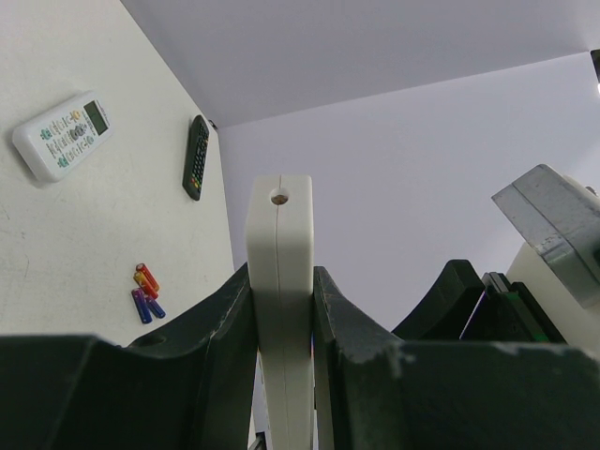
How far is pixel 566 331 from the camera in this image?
14.6cm

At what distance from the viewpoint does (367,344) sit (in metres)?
0.073

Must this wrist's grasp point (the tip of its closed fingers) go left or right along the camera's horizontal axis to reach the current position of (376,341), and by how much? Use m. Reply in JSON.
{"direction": "right", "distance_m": 0.021}

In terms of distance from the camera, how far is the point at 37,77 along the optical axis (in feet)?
1.088

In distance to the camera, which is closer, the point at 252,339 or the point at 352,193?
the point at 252,339

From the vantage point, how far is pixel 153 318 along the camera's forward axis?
1.486 feet

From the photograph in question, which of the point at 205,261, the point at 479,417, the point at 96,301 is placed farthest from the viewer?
the point at 205,261

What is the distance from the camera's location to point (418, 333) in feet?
0.630

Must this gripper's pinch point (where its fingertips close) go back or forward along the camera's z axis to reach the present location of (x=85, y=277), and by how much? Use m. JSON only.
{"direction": "forward", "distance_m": 0.197}

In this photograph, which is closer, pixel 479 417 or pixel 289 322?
pixel 479 417

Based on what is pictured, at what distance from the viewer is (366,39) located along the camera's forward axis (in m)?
0.745

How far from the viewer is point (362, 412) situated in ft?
0.161

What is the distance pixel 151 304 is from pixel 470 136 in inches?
30.88

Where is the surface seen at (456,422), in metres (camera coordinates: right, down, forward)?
(0.013, 0.016, 0.029)

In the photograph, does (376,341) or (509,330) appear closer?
(376,341)

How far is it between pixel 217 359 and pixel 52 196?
32.6 cm

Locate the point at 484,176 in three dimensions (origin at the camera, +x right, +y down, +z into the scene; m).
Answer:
(0.426, -0.120, 0.838)

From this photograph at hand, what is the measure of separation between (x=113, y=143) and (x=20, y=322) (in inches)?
9.53

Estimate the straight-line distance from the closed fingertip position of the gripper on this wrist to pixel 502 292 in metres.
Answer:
0.100

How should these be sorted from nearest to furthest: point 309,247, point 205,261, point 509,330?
point 309,247 → point 509,330 → point 205,261

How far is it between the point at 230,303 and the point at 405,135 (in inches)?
34.39

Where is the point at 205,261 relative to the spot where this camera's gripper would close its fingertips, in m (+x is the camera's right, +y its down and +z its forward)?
(-0.164, 0.041, 0.525)

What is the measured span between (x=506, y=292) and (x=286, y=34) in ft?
2.208

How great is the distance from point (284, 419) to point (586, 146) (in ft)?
3.170

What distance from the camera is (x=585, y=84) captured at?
0.854 meters

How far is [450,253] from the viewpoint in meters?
0.808

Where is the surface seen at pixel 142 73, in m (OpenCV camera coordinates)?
(-0.236, -0.237, 0.556)
